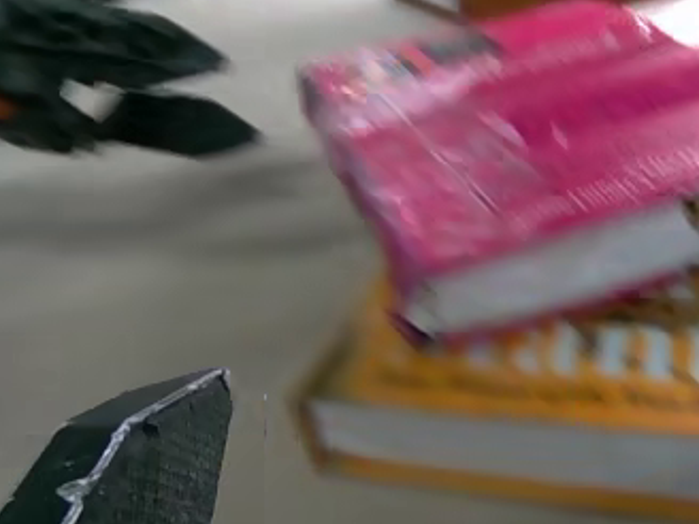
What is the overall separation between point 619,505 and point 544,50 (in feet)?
0.67

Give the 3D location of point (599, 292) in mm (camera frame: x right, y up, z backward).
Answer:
(73, -9, -240)

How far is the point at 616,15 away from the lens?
365 mm

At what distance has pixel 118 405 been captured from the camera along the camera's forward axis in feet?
0.28

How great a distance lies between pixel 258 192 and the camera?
0.40 meters

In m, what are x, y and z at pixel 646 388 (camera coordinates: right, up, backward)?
(0.077, -0.033, -0.210)

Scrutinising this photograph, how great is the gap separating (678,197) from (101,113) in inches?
10.23

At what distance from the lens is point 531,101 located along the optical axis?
0.997 feet

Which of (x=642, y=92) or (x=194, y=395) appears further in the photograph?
(x=642, y=92)

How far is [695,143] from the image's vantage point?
251 millimetres

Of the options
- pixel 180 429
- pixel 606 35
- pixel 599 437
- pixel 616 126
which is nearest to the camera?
pixel 180 429

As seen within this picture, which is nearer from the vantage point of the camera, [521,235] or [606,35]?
[521,235]

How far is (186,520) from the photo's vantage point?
88 mm

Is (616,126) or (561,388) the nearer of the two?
(561,388)

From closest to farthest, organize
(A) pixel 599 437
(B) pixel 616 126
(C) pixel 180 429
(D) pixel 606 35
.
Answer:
(C) pixel 180 429 → (A) pixel 599 437 → (B) pixel 616 126 → (D) pixel 606 35

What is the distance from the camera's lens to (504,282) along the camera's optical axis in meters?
0.23

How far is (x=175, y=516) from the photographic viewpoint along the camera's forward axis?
85 mm

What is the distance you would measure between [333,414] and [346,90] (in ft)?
0.55

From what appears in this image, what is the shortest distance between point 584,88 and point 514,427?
14.7 cm

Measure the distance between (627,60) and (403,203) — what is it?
0.13 meters

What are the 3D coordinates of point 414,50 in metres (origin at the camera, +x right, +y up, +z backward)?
(0.030, 0.095, -0.384)

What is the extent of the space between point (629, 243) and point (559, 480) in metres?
0.07

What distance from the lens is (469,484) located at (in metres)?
0.23
